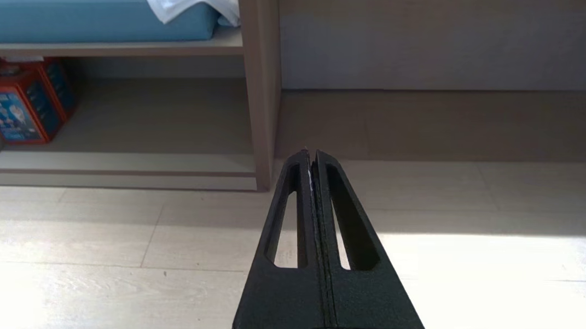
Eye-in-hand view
Question: the depth at the surface at (557,243) (centimetres)?
Answer: 87.2 centimeters.

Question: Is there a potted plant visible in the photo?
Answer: No, there is no potted plant visible.

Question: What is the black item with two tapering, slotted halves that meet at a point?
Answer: A robotic or hand-held gripper

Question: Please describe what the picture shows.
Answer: A closed black gripper points toward a light wood-look floor, with a shelving unit holding red and blue boxes and a blue cushion-like item at the left.

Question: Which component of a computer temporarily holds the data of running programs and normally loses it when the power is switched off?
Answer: Random-access memory (RAM)

